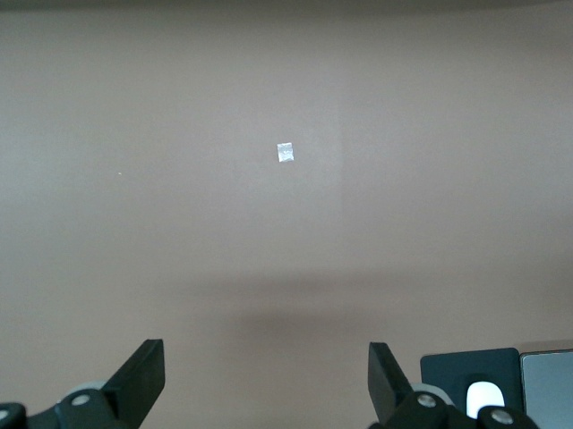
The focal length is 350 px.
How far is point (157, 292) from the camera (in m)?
0.59
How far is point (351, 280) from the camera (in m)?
0.58
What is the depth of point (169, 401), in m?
0.60
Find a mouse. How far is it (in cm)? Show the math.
Pixel: (481, 398)
Opposite edges: (467, 403), (499, 389)
Apparent size = √((499 − 467)² + (403 − 389)²) = 35 px
Physical size ≈ 5.8 cm
Distance from the camera = focal length × physical size ÷ apparent size = 350 × 5.8 ÷ 35 = 58.0 cm
